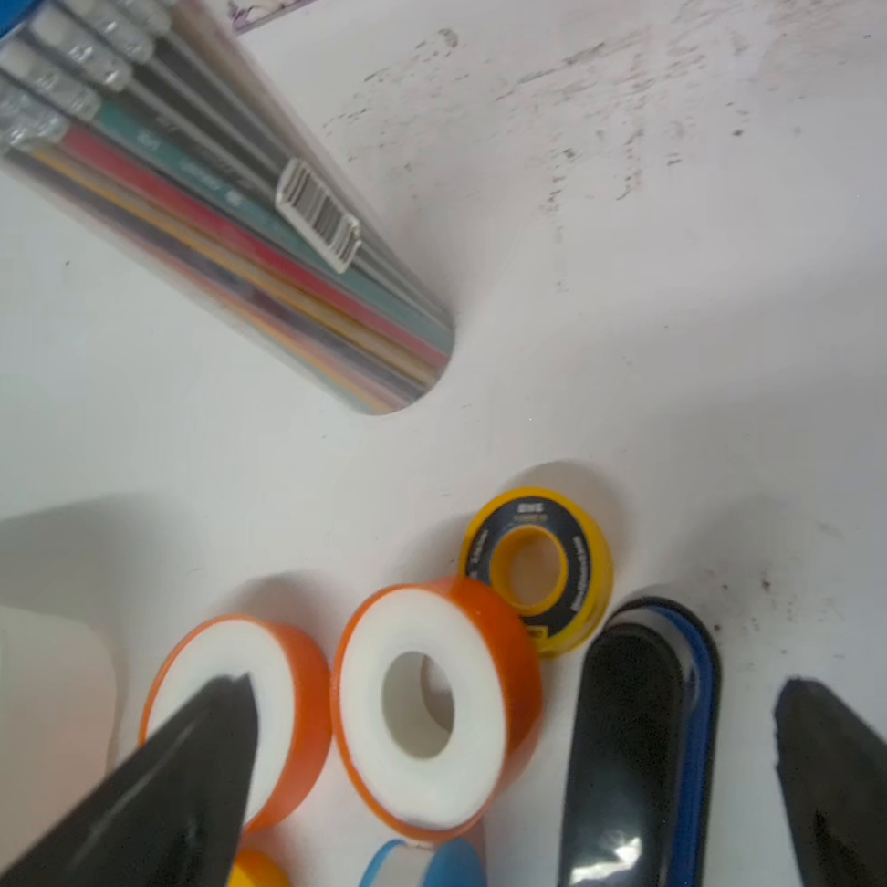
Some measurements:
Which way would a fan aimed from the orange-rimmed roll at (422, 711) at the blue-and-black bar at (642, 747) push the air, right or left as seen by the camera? Right.
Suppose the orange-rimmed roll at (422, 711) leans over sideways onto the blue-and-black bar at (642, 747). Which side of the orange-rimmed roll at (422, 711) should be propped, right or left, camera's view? Right.
